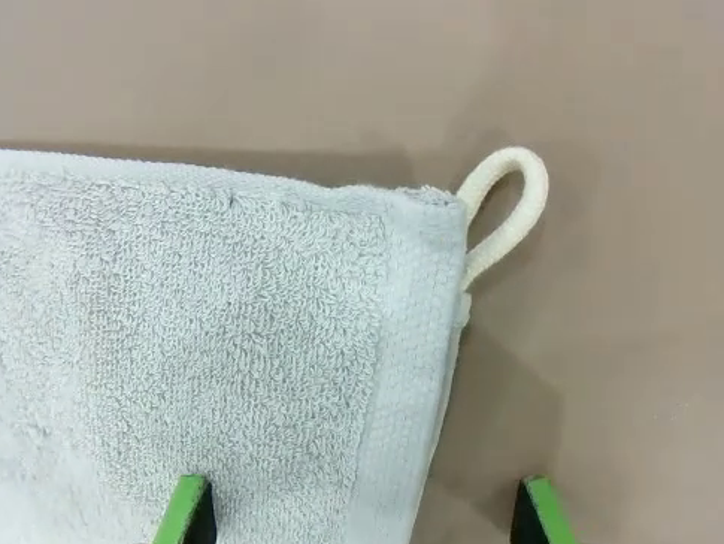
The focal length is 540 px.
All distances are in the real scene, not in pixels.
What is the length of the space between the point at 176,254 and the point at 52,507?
112mm

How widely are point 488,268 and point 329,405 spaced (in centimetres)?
5.3

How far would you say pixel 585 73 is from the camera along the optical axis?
0.357 ft

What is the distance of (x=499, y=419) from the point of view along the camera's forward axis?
131 mm

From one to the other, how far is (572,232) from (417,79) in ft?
0.16

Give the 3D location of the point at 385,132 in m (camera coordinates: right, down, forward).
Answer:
(0.005, -0.031, 0.118)

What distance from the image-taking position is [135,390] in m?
0.14

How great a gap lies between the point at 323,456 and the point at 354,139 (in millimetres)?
81

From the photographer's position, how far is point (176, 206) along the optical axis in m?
0.13

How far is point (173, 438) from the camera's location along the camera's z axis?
0.14 meters

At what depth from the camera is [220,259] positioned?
0.420ft

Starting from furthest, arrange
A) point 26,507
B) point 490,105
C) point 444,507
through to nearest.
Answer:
point 26,507 → point 444,507 → point 490,105

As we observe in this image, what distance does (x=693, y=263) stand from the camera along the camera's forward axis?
0.12m

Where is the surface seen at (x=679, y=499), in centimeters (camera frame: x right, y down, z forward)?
(9.4, 6.5, 13.0)

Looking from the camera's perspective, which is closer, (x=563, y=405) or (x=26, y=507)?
(x=563, y=405)

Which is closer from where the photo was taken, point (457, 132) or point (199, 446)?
point (457, 132)

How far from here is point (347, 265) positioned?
12.4 cm

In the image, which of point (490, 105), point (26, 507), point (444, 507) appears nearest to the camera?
point (490, 105)

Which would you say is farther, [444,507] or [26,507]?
[26,507]

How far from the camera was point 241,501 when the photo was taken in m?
0.14

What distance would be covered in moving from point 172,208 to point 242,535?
3.87 inches

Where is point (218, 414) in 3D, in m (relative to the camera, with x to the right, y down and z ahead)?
(-0.039, 0.038, 0.139)

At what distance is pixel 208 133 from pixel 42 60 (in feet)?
0.18
